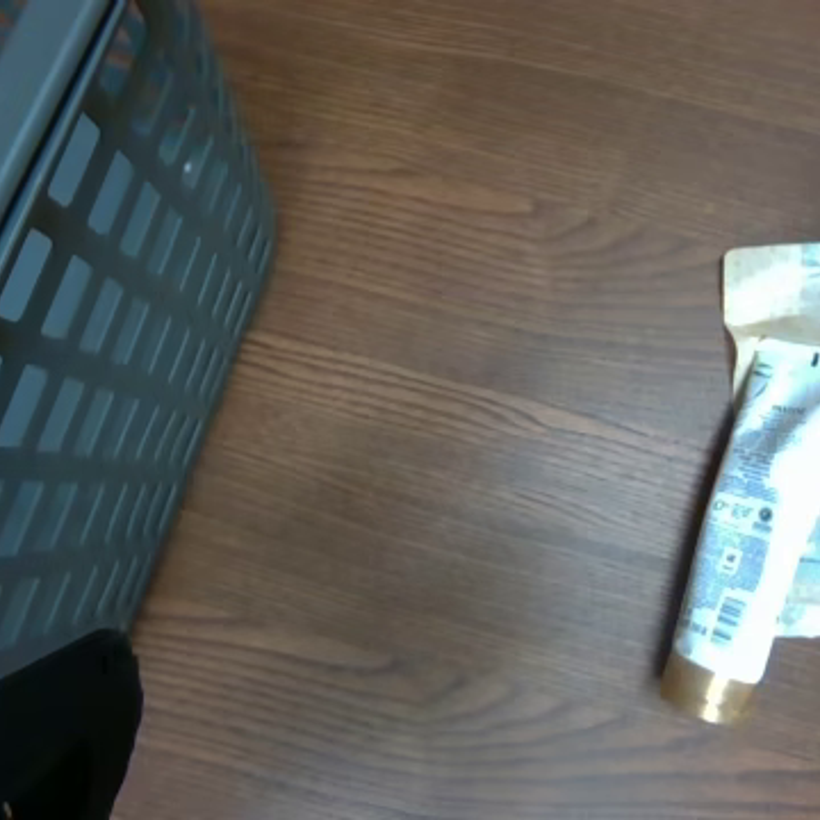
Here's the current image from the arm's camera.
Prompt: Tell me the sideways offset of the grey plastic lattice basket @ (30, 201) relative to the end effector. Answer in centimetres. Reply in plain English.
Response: Around 12.6 centimetres left.

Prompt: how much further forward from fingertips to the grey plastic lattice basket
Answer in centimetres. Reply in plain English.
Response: Still 12.3 centimetres.

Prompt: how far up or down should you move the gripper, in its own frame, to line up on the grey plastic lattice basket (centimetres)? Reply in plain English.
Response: The grey plastic lattice basket is 3.8 centimetres up.

